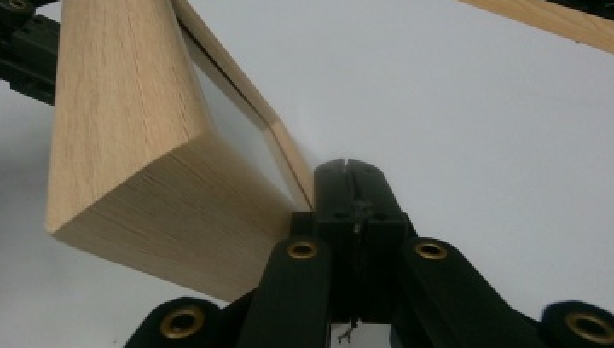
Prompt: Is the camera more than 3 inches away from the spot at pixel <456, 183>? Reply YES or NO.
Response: YES

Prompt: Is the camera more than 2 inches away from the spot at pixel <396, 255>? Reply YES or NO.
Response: YES

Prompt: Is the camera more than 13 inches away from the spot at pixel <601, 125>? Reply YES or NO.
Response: NO

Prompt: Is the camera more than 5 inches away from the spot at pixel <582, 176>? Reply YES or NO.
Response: YES

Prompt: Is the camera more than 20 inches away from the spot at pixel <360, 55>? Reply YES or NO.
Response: NO

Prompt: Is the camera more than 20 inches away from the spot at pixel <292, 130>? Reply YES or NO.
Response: NO

